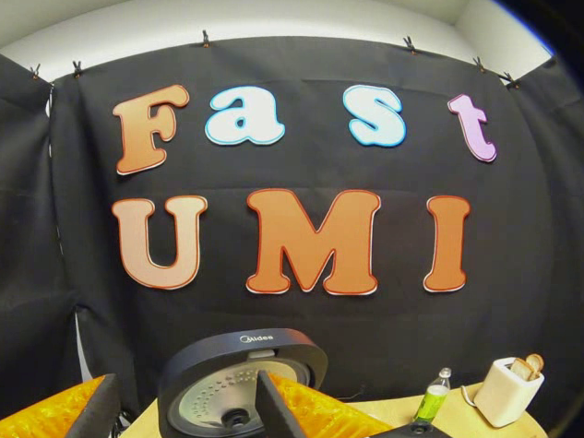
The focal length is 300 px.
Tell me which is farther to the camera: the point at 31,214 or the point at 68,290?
the point at 68,290

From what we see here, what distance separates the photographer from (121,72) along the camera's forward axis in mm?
887

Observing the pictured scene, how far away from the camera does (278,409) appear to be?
4.34 inches

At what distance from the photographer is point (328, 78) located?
34.36 inches

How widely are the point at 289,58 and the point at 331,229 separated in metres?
0.651

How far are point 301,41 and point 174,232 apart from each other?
2.908 ft

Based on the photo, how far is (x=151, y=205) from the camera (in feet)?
2.785

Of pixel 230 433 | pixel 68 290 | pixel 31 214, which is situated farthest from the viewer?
pixel 68 290

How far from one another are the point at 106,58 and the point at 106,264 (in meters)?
0.996

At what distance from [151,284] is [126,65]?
971 mm

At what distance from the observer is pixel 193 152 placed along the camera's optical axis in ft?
2.806

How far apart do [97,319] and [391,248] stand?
3.427 ft

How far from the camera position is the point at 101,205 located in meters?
0.888

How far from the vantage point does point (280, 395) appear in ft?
0.406

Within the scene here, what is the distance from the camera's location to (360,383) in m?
0.785

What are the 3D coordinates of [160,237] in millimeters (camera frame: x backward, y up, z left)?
(-844, -62, 402)

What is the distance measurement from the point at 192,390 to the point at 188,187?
689mm

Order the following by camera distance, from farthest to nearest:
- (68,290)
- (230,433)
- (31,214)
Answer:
(68,290) → (31,214) → (230,433)

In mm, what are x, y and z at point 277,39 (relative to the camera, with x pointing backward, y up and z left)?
(-895, 733, -24)

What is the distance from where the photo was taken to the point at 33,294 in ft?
2.085

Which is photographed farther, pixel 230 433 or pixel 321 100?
pixel 321 100

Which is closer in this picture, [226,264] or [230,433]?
[230,433]

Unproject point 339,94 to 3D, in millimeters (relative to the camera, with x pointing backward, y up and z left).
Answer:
(-866, 440, -185)
